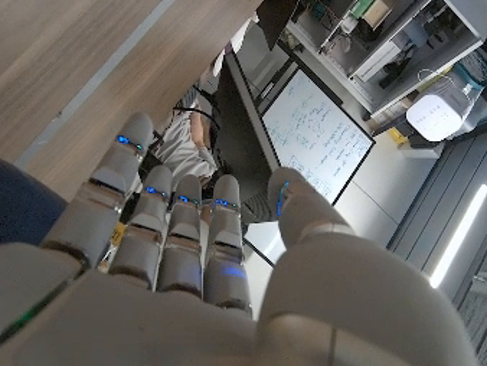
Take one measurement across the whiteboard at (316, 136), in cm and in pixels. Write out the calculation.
True span ≈ 75.2 cm
Edges: (273, 103), (356, 167)
Span in the image = √((356 − 273)² + (167 − 103)²) = 105 px
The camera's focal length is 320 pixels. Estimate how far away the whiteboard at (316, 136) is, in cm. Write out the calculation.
Depth = focal length × true span ÷ span in the image = 320 × 75.2 ÷ 105 = 229.2 cm
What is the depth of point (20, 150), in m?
0.27
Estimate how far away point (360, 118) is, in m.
2.63
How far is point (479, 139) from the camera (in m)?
2.53
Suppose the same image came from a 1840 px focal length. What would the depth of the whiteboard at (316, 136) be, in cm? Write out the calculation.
Depth = focal length × true span ÷ span in the image = 1840 × 75.2 ÷ 105 = 1317.8 cm
